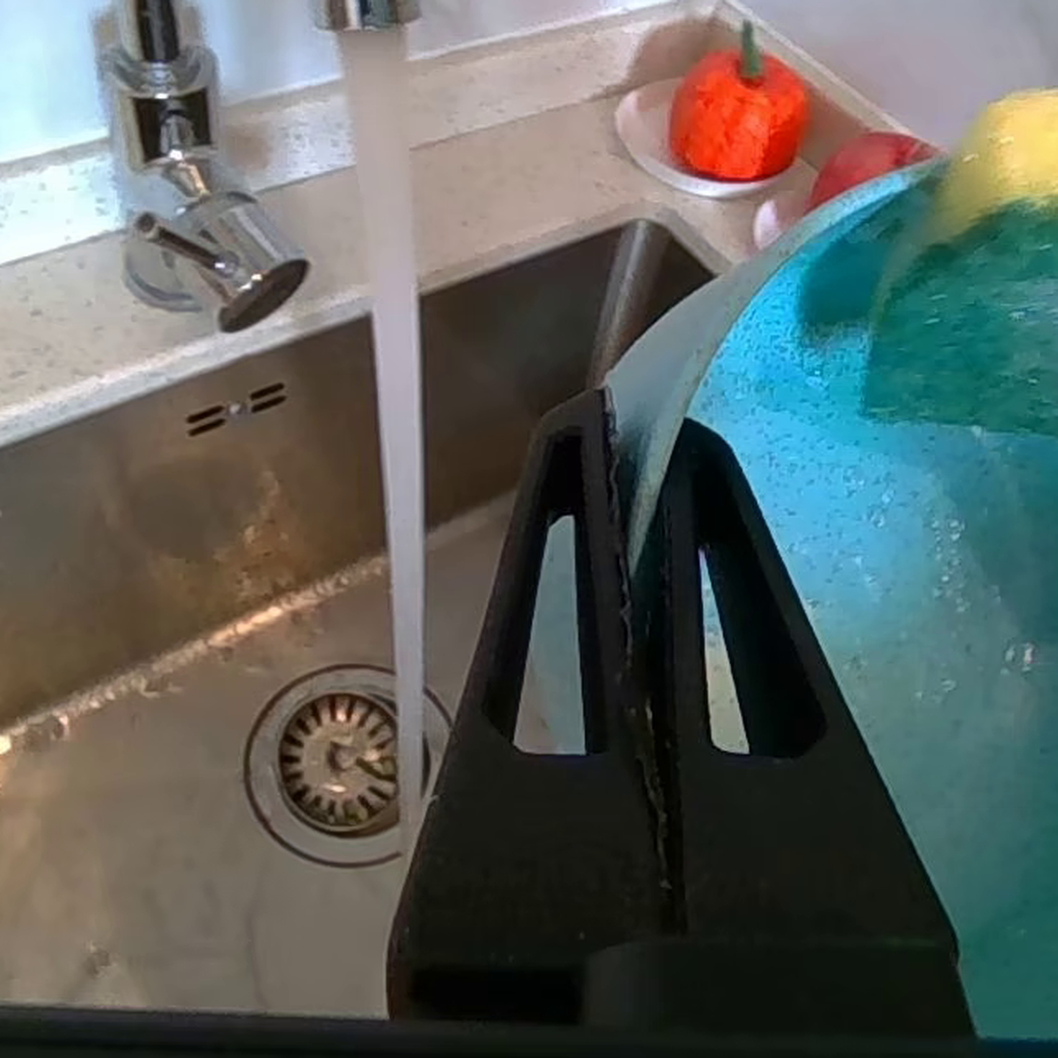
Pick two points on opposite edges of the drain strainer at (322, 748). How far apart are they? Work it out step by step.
Real size: about 10.6 cm
Endpoints: (322, 671), (322, 861)
Size in the image = 861 - 671 = 190 px
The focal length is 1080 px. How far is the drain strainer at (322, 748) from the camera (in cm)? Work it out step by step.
Distance from the camera = focal length * real size / size in the image = 1080 * 10.6 / 190 = 60.3 cm
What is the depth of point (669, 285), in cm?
57.5
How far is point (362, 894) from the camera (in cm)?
54.4
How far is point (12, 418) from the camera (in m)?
0.431
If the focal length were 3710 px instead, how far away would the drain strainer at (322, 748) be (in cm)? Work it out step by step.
Distance from the camera = focal length * real size / size in the image = 3710 * 10.6 / 190 = 207.0 cm
